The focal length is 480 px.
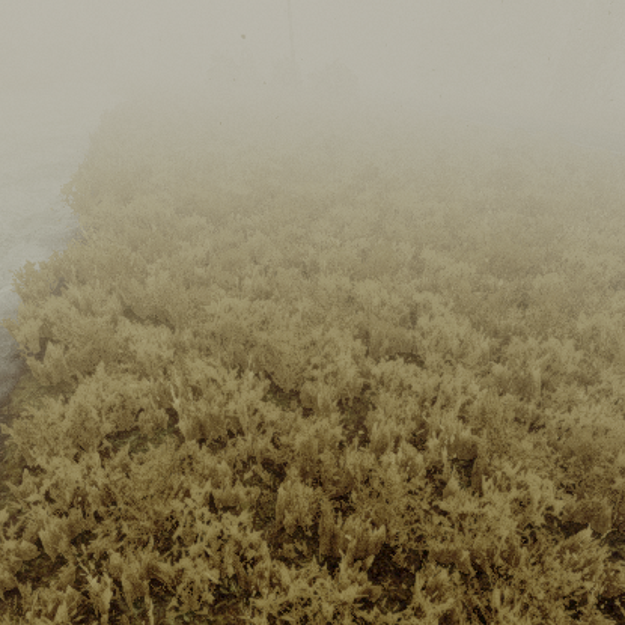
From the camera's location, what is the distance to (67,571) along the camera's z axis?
277 centimetres

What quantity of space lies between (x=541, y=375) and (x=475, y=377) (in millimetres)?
661

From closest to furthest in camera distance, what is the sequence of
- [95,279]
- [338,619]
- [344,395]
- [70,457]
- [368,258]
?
[338,619] → [70,457] → [344,395] → [95,279] → [368,258]

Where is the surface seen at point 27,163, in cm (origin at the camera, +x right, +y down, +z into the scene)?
(-849, -438, 1439)

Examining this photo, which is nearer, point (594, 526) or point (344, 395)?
point (594, 526)

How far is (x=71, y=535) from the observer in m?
3.18

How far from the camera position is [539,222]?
400 inches

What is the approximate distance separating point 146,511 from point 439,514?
2217mm

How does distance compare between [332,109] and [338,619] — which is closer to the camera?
[338,619]

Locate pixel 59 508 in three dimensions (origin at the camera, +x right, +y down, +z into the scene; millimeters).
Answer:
(-1867, 1446, 3347)

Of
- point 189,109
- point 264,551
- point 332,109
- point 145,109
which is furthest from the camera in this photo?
point 332,109

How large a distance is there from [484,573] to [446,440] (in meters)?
1.00

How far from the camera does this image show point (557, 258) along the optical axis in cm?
835

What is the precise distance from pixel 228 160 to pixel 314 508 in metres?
12.0

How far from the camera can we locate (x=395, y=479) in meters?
3.09

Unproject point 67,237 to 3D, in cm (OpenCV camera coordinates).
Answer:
(-449, -135, 874)

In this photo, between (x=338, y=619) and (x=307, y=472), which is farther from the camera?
(x=307, y=472)

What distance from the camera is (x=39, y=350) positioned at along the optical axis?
17.4ft

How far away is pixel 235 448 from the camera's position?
13.4 ft

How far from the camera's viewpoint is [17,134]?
61.2ft

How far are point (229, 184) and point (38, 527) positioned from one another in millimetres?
8874
